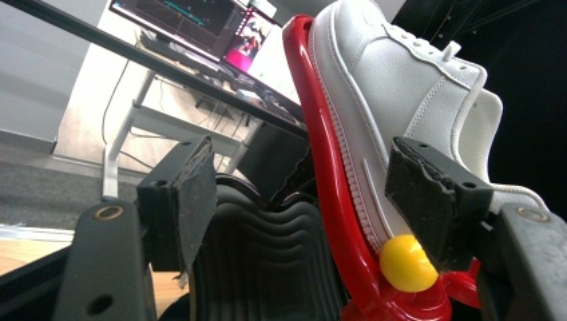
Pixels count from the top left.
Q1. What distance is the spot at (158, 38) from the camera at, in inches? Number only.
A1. 56.4

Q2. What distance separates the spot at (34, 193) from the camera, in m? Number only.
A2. 1.210

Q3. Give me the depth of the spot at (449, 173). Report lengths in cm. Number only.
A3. 7.9

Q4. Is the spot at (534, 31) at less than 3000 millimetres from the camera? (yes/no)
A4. Yes.

